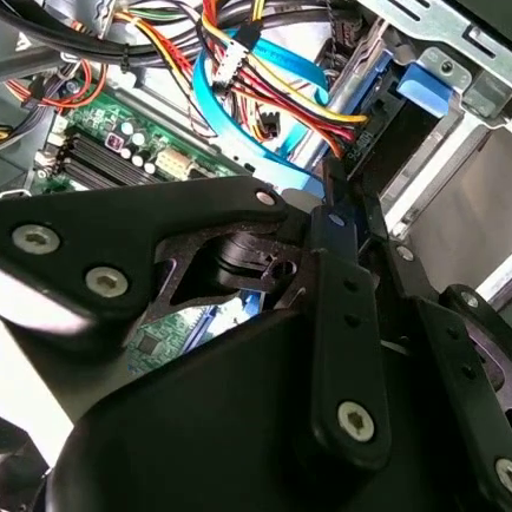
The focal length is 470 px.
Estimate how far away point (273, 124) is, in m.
0.253
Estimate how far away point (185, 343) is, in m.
0.393
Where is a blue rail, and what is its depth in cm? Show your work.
Location: (428, 87)
Edges: (403, 75), (448, 108)
Apparent size = sqrt((448 - 403)^2 + (108 - 75)^2) = 56 px
Physical size: about 1.7 cm
Depth = focal length * physical size / apparent size = 470 * 1.7 / 56 = 14.3 cm
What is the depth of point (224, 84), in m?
0.143
